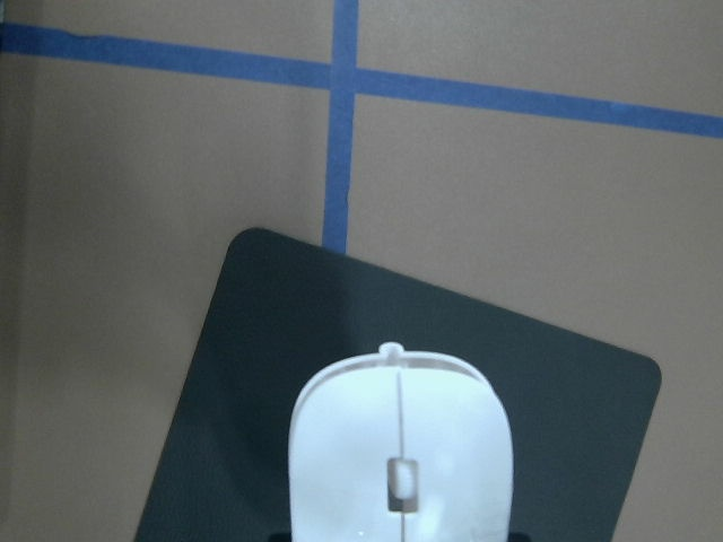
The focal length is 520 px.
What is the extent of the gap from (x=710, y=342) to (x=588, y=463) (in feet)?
0.27

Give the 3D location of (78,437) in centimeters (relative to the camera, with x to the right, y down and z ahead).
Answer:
(-10.2, 5.9, 18.9)

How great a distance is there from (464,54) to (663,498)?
0.727 ft

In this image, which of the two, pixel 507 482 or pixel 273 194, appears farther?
pixel 273 194

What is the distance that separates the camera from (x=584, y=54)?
8.82 inches

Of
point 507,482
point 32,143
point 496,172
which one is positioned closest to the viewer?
point 507,482

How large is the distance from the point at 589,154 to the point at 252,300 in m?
0.16

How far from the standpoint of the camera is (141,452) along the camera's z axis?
194mm

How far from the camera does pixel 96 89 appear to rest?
0.605ft

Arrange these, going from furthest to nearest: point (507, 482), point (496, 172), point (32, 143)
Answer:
point (496, 172)
point (32, 143)
point (507, 482)

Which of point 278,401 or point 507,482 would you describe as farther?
point 278,401

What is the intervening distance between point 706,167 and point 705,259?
42 millimetres

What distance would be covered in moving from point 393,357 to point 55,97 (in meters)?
0.15

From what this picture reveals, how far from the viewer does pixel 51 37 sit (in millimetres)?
180

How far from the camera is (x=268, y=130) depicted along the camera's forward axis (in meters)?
0.20

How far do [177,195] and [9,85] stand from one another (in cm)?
6.6

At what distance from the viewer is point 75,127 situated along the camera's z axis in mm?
184

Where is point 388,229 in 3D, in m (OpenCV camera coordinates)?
(0.011, -0.017, 0.210)

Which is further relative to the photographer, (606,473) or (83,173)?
(606,473)

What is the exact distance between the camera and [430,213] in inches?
8.40

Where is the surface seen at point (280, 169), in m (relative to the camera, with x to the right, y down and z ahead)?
(-0.031, -0.039, 0.200)

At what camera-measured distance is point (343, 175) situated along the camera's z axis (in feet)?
0.67

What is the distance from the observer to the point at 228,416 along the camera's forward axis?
0.20 meters
